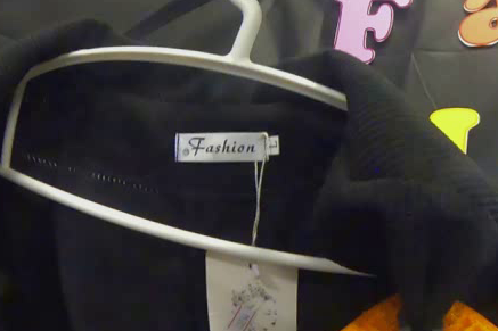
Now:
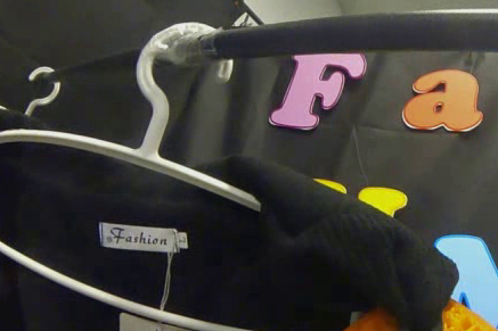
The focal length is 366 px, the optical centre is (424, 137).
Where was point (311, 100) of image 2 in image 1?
[363, 35]
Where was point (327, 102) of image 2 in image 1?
[380, 35]
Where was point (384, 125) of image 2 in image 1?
[442, 47]
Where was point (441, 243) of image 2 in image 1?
out of view
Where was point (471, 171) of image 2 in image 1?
out of view
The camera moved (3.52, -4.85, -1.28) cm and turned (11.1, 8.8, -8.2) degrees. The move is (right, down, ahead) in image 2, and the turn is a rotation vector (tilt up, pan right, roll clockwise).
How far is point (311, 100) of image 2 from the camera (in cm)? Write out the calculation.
Same point in image 1: (363, 35)
Lens distortion: too large to triangulate
Depth ≈ 107.4 cm
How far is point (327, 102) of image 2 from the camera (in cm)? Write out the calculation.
Same point in image 1: (380, 35)
Lens distortion: too large to triangulate
Depth ≈ 106.6 cm
